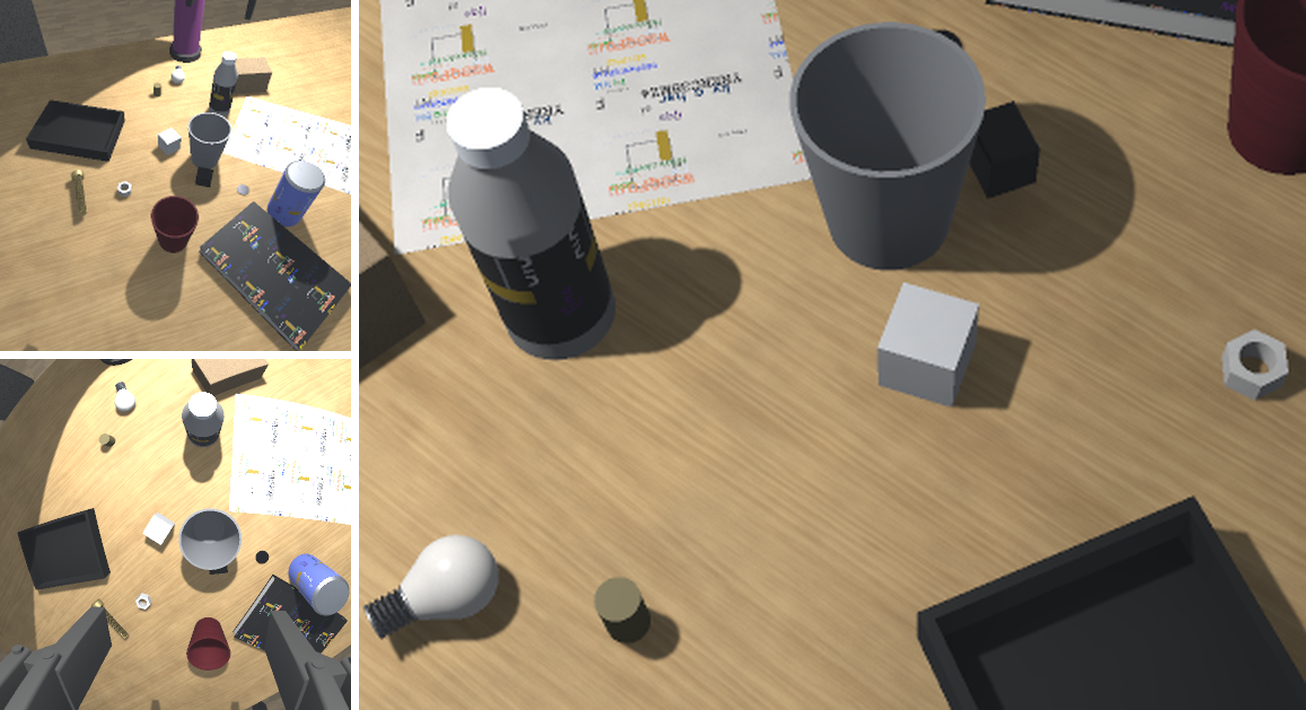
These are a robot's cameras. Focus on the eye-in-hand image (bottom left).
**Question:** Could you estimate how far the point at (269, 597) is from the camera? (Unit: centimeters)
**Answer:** 40.5 cm

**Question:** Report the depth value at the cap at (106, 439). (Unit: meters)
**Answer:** 0.373 m

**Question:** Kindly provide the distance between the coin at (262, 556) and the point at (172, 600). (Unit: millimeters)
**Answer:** 189 mm

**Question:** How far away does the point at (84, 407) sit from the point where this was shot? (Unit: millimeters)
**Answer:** 393 mm

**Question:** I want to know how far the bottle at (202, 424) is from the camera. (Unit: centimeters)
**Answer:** 26.7 cm

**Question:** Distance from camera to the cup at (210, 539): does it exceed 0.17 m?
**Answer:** Yep

